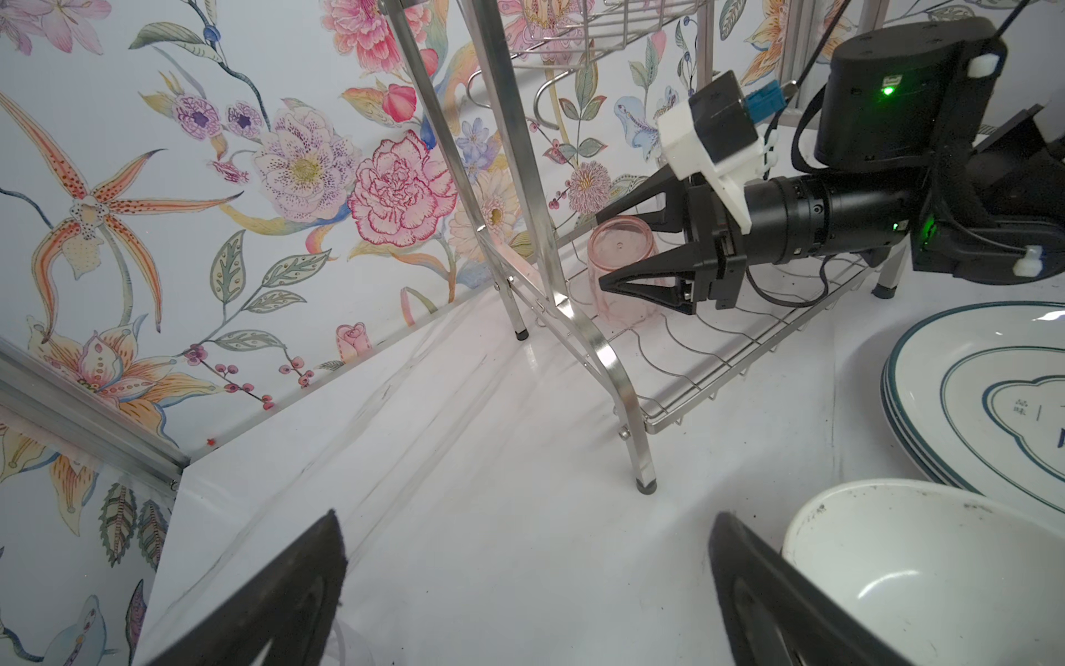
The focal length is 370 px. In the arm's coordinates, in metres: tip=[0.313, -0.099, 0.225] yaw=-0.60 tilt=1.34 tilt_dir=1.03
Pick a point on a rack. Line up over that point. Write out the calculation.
Rack: pixel (678, 354)
Spot straight below the gripper: below the picture
Error right in the picture ~ 0.110 m
Error up in the picture ~ 0.240 m
Picture right, in the arm's axes = (cos(yaw), sin(yaw)) = (cos(-0.60), sin(-0.60)) = (0.825, -0.565)
Picture up, in the arm's axes = (-sin(yaw), cos(yaw)) = (0.565, 0.825)
Move = error right * picture right + error up * picture up = 0.110 * (0.825, -0.565) + 0.240 * (0.565, 0.825) = (0.226, 0.136) m
New position = tip + move = (0.313, -0.099) + (0.226, 0.136) = (0.539, 0.037) m
Distance to move = sqrt(0.226**2 + 0.136**2) = 0.264 m
Lined up to begin with (within 0.02 m)? 0.264 >= 0.02, so no
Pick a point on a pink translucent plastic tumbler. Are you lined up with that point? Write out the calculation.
Pink translucent plastic tumbler: pixel (623, 239)
Spot straight below the gripper: below the picture
Error right in the picture ~ 0.069 m
Error up in the picture ~ 0.257 m
Picture right, in the arm's axes = (cos(yaw), sin(yaw)) = (cos(-0.60), sin(-0.60)) = (0.825, -0.565)
Picture up, in the arm's axes = (-sin(yaw), cos(yaw)) = (0.565, 0.825)
Move = error right * picture right + error up * picture up = 0.069 * (0.825, -0.565) + 0.257 * (0.565, 0.825) = (0.202, 0.173) m
New position = tip + move = (0.313, -0.099) + (0.202, 0.173) = (0.515, 0.074) m
Distance to move = sqrt(0.202**2 + 0.173**2) = 0.266 m
Lined up (within 0.02 m)? 0.266 >= 0.02, so no
